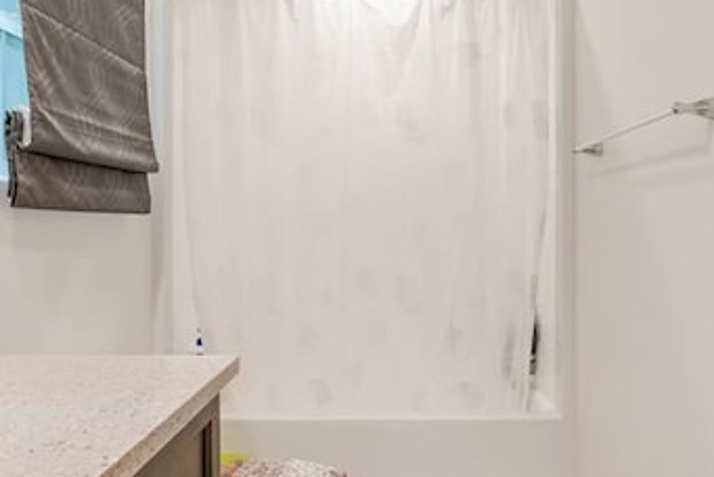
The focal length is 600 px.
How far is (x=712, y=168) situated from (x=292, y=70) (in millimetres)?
1387

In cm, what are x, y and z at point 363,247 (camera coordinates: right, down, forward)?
(3, 3, 209)

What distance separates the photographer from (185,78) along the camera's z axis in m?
2.13

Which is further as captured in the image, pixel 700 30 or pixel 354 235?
pixel 354 235

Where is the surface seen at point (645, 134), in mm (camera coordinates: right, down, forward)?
(728, -262, 1473)

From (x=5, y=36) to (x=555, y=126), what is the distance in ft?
5.36

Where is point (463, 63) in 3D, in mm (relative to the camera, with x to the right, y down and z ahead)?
(370, -601, 2032)

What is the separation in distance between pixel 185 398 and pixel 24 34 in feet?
2.87

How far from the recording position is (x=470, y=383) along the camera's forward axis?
2.07 meters

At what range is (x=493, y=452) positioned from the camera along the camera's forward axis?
2061 mm

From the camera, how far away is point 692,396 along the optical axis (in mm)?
1258

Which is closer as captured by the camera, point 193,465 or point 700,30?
point 193,465

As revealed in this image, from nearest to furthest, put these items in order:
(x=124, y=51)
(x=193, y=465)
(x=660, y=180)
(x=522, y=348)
(x=193, y=465) < (x=660, y=180) < (x=124, y=51) < (x=522, y=348)

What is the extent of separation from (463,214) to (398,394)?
0.66 meters

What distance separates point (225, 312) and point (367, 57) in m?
1.01

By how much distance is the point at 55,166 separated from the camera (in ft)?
4.57

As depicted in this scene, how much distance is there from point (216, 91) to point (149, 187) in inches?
15.9

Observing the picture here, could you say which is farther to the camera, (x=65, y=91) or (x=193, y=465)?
(x=65, y=91)

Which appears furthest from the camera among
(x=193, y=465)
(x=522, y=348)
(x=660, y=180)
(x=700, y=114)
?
(x=522, y=348)

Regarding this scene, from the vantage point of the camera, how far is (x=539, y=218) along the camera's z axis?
80.1 inches

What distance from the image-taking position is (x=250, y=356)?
214cm

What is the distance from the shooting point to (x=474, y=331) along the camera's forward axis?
207cm

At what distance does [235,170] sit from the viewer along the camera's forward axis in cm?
211
